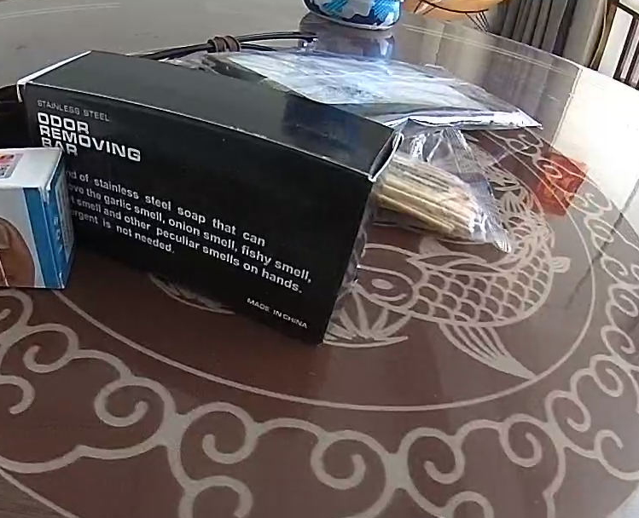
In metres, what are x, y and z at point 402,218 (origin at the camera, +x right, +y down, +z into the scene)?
(0.033, -0.016, 0.205)

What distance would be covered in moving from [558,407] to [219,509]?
0.114 m

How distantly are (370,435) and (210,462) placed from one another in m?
0.043

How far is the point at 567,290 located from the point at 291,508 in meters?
0.152

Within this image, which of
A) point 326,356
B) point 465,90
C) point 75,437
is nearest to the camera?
point 75,437

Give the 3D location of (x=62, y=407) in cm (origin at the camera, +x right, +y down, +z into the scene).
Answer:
(-6.5, 3.7, 11.9)

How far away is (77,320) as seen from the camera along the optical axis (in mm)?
141

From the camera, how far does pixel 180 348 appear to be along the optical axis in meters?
0.142

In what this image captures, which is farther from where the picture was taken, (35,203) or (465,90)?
(465,90)

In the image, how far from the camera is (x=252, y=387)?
13.7 cm

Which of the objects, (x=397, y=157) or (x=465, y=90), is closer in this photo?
(x=397, y=157)

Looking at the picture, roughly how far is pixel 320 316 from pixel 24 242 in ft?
0.289

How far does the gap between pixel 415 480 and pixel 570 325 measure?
0.103 m

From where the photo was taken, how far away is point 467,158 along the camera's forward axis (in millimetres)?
248

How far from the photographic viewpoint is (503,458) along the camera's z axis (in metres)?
0.137

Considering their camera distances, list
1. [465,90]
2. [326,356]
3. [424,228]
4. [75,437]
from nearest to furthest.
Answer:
[75,437] < [326,356] < [424,228] < [465,90]

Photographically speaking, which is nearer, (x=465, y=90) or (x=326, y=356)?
(x=326, y=356)

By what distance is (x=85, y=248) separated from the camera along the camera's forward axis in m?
0.164

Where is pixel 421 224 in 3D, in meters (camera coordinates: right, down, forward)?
(0.040, -0.014, 0.205)

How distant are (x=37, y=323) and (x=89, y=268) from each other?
0.089 feet

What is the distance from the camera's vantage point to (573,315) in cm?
19.5

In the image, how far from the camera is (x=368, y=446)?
13.1cm

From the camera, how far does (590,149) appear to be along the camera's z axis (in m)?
0.345
